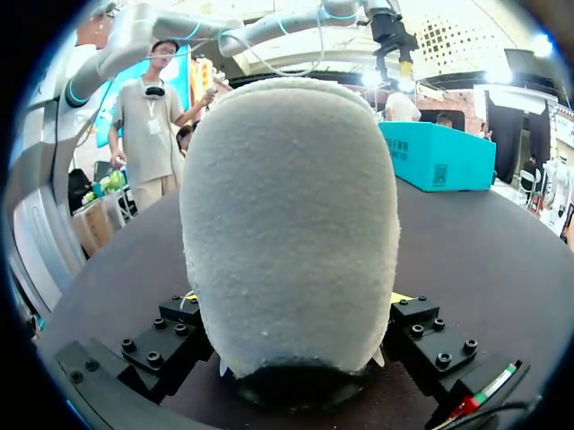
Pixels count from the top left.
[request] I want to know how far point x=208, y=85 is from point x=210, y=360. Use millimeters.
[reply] The distance is about 5410 mm.
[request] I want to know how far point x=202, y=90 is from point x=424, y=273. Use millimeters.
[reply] The distance is about 5186 mm.
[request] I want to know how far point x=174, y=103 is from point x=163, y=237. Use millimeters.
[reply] The distance is about 1206 mm.
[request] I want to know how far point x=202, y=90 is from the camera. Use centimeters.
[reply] Around 334.7 cm.
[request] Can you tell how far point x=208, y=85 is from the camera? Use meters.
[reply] 3.484 m.
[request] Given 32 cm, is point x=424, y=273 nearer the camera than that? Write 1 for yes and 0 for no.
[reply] 1
